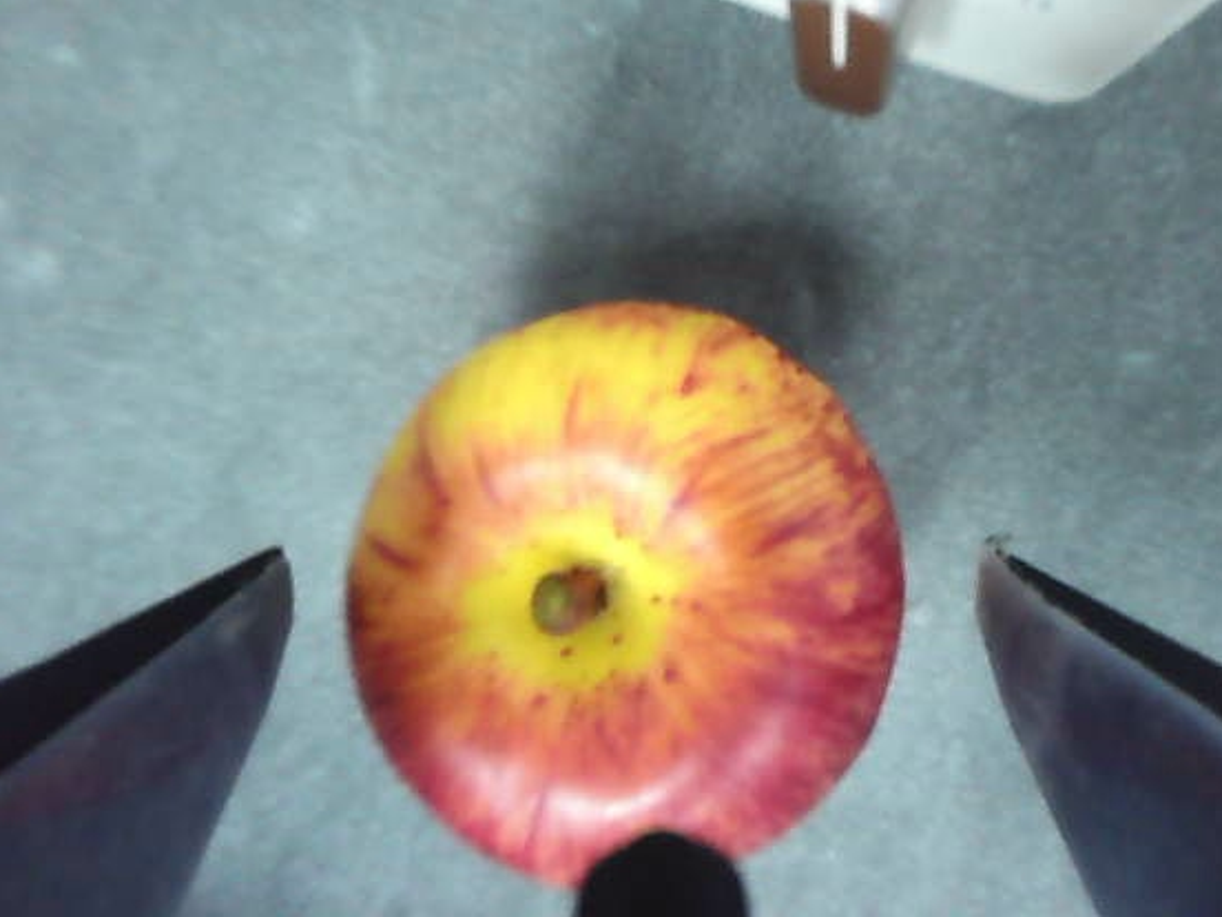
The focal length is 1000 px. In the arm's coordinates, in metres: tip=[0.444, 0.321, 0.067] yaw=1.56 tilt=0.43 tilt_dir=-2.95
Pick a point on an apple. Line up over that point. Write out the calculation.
Apple: pixel (623, 594)
Going straight down, the gripper lands at: (647, 575)
Error right in the picture ≈ -0.001 m
Error up in the picture ≈ 0.002 m
Picture right, in the arm's axes = (cos(yaw), sin(yaw)) = (cos(1.56), sin(1.56)) = (0.011, 1.000)
Picture up, in the arm's axes = (-sin(yaw), cos(yaw)) = (-1.000, 0.011)
Move = error right · picture right + error up · picture up = -0.001 · (0.011, 1.000) + 0.002 · (-1.000, 0.011) = (-0.002, -0.001) m
New position = tip + move = (0.444, 0.321) + (-0.002, -0.001) = (0.442, 0.320) m
Distance to move = √((-0.002)² + (-0.001)²) = 0.002 m
Lined up before moving (within 0.02 m)? 0.002 < 0.02, so yes
